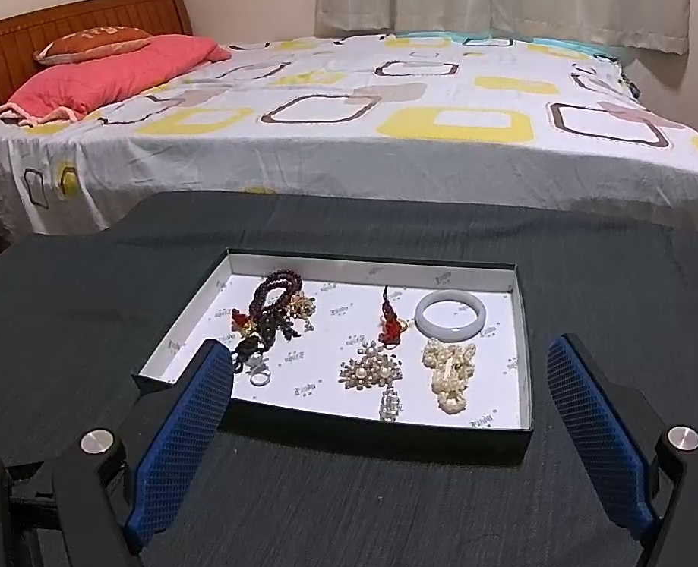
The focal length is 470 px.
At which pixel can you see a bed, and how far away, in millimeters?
[355, 124], 793 millimeters

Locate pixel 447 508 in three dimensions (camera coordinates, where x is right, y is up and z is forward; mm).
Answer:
(65, -159, 294)

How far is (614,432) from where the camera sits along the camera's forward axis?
0.076 meters

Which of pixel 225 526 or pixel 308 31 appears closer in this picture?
pixel 225 526

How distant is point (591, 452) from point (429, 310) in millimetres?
383

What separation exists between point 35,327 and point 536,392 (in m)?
0.559

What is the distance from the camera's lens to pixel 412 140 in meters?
0.685

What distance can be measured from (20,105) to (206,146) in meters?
0.947

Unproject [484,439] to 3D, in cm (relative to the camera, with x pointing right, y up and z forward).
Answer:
(9.4, -11.3, 31.0)

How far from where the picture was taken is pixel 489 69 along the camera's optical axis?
1184mm

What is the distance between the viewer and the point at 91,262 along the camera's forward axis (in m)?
0.600

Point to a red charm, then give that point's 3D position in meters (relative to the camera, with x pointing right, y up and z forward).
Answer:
(390,318), at (0.039, -0.034, 0.443)

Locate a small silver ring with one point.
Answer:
(261, 380)

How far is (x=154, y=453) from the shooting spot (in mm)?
77

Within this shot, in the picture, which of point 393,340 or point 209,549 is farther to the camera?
point 393,340

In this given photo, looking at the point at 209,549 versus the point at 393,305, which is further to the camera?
the point at 393,305

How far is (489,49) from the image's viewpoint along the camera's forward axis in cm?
149.1

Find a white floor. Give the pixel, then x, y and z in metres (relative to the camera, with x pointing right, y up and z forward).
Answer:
(203, 314), at (-0.158, -0.036, 0.489)

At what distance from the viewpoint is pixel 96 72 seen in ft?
4.091

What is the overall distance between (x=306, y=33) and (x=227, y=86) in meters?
1.017

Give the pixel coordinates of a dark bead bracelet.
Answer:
[271, 295]

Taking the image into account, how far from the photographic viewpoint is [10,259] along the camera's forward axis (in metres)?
0.626

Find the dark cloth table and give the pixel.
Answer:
(385, 549)
